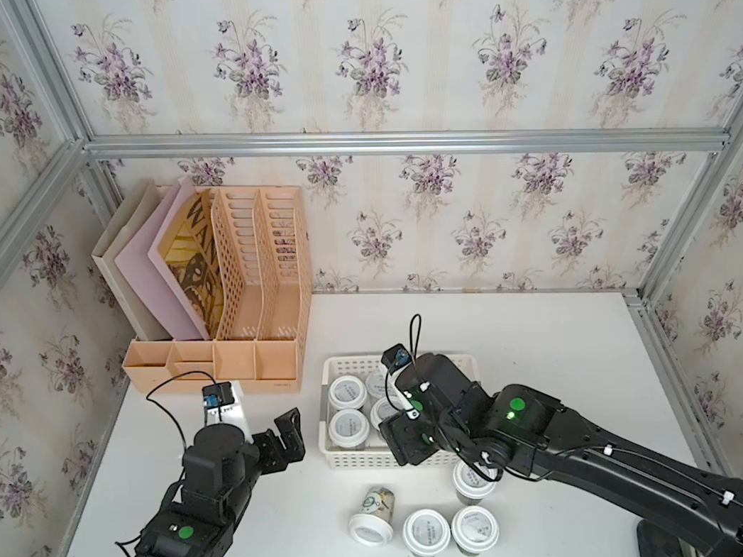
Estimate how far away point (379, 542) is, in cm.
83.0
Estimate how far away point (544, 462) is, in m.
0.49
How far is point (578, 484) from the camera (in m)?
0.49
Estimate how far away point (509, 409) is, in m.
0.53
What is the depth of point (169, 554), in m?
0.54
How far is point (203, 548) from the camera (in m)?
0.55
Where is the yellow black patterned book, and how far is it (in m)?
(202, 289), 1.033 m
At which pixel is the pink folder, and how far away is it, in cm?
(159, 291), 93.6 cm
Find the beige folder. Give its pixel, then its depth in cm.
(140, 315), 96.3 cm
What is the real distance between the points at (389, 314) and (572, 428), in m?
0.76
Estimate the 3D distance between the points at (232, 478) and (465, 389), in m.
0.29
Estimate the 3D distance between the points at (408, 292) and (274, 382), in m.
0.42
